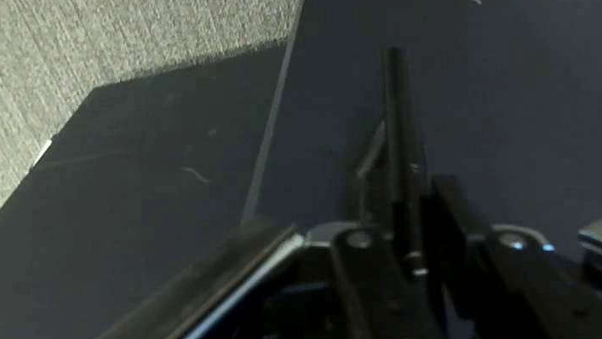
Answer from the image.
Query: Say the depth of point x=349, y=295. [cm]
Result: Approximately 10.6 centimeters
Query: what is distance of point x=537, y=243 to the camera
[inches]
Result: Approximately 5.1 inches
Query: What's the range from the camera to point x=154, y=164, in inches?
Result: Approximately 24.5 inches
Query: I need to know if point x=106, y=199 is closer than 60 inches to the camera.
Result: Yep
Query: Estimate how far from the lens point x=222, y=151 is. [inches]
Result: Approximately 23.5 inches
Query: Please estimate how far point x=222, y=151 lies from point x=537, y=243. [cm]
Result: Approximately 48.6 centimeters
